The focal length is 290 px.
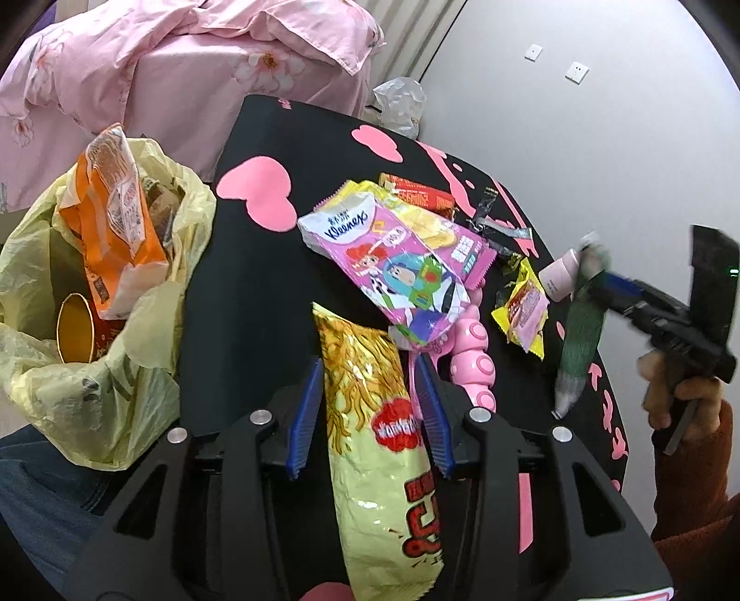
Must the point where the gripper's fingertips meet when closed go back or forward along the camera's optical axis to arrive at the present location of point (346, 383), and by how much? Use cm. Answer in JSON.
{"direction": "back", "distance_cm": 1.9}

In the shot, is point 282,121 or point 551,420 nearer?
point 551,420

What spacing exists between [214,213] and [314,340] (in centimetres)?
10.8

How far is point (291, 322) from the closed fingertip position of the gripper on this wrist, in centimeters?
5.0

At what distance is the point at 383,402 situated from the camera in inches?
4.25

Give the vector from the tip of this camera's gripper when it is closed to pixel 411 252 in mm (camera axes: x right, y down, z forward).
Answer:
(27, -60, 37)

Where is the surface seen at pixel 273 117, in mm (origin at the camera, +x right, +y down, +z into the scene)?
(-107, -203, 265)

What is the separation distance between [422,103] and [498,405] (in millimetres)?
1856

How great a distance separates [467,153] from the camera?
1243 mm

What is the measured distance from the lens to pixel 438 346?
16.5 centimetres

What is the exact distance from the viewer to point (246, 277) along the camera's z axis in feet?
0.500

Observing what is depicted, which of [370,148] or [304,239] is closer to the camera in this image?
[304,239]

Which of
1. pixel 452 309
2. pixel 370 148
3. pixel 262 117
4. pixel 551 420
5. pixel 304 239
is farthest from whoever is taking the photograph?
pixel 370 148

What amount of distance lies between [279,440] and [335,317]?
7.0 cm

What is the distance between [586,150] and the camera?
0.629 m

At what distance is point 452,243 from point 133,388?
226mm

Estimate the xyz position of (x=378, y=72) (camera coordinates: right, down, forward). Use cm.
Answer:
(8.5, -165.9, 163.9)

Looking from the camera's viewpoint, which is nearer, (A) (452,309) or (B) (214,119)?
(A) (452,309)

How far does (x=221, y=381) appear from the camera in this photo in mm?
118

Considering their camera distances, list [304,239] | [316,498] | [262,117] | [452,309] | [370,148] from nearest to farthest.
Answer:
[316,498] < [452,309] < [304,239] < [262,117] < [370,148]

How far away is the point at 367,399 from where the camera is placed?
0.353ft

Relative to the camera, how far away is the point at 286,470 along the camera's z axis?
6.2cm

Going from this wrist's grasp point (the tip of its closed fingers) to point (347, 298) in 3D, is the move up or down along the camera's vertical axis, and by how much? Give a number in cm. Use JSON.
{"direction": "up", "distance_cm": 3.2}

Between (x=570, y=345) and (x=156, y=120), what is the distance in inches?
24.98

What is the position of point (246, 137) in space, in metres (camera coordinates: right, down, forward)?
(-0.117, -0.153, 0.229)

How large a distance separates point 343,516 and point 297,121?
359mm

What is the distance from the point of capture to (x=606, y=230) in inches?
23.67
